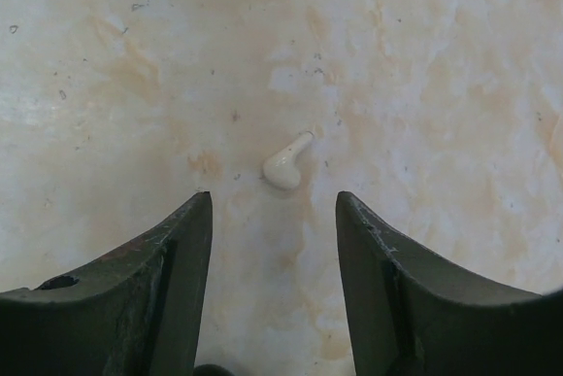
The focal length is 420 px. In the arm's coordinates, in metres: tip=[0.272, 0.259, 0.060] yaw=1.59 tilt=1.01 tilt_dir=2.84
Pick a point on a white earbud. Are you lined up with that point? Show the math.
White earbud: pixel (281, 172)
Where the gripper would land if it went straight down: (230, 196)
Error right in the image ≈ 0.023 m
Error up in the image ≈ 0.012 m
Image right, in the arm's axes = (cos(yaw), sin(yaw)) = (cos(1.59), sin(1.59)) = (-0.019, 1.000)
Image up, in the arm's axes = (-sin(yaw), cos(yaw)) = (-1.000, -0.019)
Move = error right * image right + error up * image up = 0.023 * (-0.019, 1.000) + 0.012 * (-1.000, -0.019) = (-0.012, 0.023) m
New position = tip + move = (0.272, 0.259) + (-0.012, 0.023) = (0.260, 0.282) m
Distance to move = sqrt((-0.012)^2 + 0.023^2) = 0.026 m
Lined up (within 0.02 m)? 0.026 >= 0.02, so no
